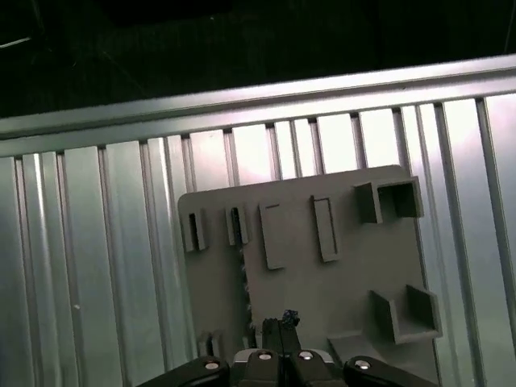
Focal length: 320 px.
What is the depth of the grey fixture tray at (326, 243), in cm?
28.7
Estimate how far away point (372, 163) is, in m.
0.295
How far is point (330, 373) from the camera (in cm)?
10.2
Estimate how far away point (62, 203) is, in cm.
29.4
